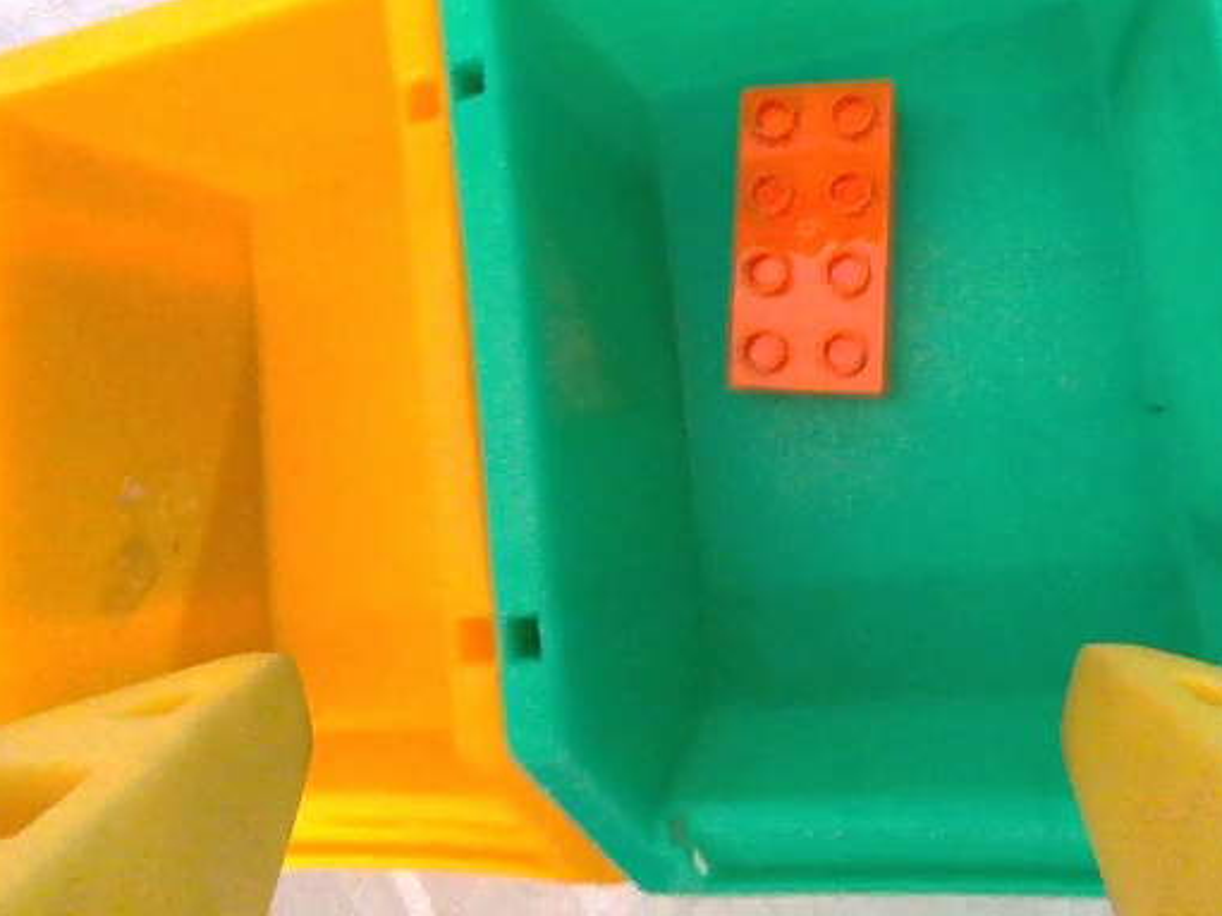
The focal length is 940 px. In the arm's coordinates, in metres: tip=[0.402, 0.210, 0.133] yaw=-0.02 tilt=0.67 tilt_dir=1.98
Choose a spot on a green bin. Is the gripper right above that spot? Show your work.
Green bin: at (1041, 560)
Where the gripper would land: (848, 579)
Gap right in the image: about 0.039 m
Gap up in the image: about 0.005 m
Image right, in the arm's axes = (cos(yaw), sin(yaw)) = (cos(-0.02), sin(-0.02)) = (1.000, -0.020)
Image up, in the arm's axes = (-sin(yaw), cos(yaw)) = (0.020, 1.000)
Move = gap right * image right + gap up * image up = 0.039 * (1.000, -0.020) + 0.005 * (0.020, 1.000) = (0.039, 0.004) m
Goal = tip + move = (0.402, 0.210) + (0.039, 0.004) = (0.441, 0.214) m
Length of the move = sqrt(0.039^2 + 0.004^2) = 0.039 m
Lined up (within 0.02 m)? 0.039 >= 0.02, so no
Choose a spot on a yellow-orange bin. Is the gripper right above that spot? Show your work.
Yellow-orange bin: at (175, 436)
Where the gripper would land: (848, 579)
Gap right in the image: about -0.156 m
Gap up in the image: about 0.034 m
Image right, in the arm's axes = (cos(yaw), sin(yaw)) = (cos(-0.02), sin(-0.02)) = (1.000, -0.020)
Image up, in the arm's axes = (-sin(yaw), cos(yaw)) = (0.020, 1.000)
Move = gap right * image right + gap up * image up = -0.156 * (1.000, -0.020) + 0.034 * (0.020, 1.000) = (-0.155, 0.037) m
Goal = tip + move = (0.402, 0.210) + (-0.155, 0.037) = (0.247, 0.247) m
Length of the move = sqrt((-0.155)^2 + 0.037^2) = 0.159 m
Lined up (within 0.02 m)? 0.159 >= 0.02, so no
